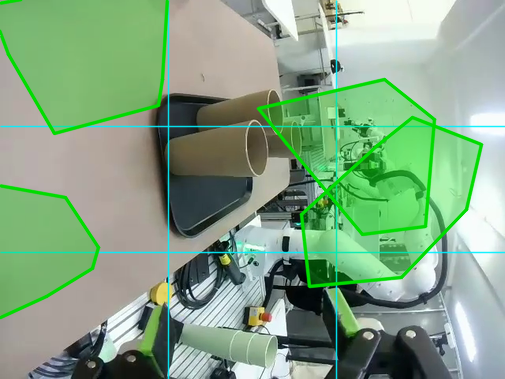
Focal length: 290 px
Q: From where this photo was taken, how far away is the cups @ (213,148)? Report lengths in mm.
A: I'd say 415 millimetres.
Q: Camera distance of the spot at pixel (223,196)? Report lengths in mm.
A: Its depth is about 641 millimetres.
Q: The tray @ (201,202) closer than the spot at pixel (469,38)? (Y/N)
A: Y
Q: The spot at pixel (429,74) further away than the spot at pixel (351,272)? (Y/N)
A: Y
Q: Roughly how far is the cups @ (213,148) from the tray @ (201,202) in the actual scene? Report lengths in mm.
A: That's roughly 174 millimetres.
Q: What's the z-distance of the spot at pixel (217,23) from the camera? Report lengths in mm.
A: Roughly 583 millimetres from the viewpoint.
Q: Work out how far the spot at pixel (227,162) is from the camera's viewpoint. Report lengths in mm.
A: Its depth is about 413 millimetres.
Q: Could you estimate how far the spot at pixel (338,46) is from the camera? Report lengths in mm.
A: Approximately 3595 millimetres.
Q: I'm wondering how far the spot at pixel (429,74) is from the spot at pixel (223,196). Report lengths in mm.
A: Close to 5436 millimetres.
